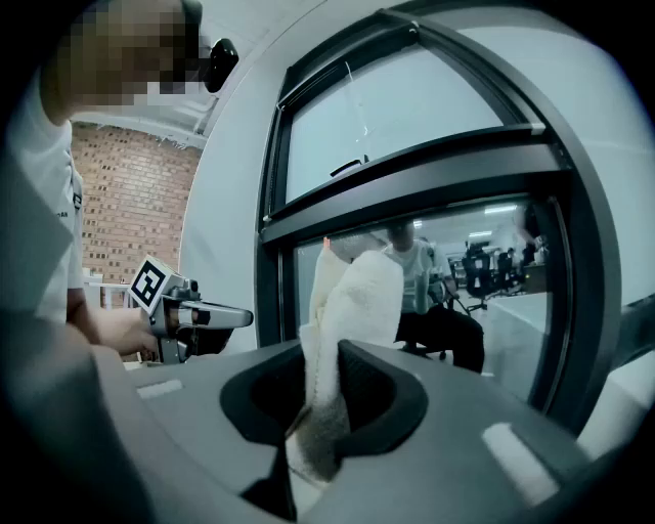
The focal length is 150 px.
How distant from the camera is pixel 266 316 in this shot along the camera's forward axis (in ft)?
1.957

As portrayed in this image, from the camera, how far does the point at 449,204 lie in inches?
12.60

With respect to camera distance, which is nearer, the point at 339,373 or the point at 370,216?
the point at 339,373

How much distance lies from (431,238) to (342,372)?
398mm

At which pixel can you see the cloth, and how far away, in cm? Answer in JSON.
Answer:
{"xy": [348, 317], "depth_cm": 11.0}

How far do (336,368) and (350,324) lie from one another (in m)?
0.033

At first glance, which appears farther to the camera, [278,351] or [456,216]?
[456,216]

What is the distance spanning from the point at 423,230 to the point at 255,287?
0.622m

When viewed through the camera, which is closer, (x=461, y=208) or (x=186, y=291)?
(x=186, y=291)

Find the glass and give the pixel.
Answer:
(461, 297)

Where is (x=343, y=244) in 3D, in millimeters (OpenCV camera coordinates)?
(49, -53, 508)

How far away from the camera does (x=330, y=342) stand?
0.333 feet

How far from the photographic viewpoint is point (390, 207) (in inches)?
14.12

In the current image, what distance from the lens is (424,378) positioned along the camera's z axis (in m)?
0.046

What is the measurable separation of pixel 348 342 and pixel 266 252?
2.033 ft

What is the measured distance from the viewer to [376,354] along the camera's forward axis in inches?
2.95

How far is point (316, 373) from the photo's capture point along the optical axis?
94 millimetres

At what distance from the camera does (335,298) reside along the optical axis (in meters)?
0.113

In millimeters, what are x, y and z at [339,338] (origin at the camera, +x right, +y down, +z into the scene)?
(8, 57, 105)

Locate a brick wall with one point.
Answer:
(128, 215)
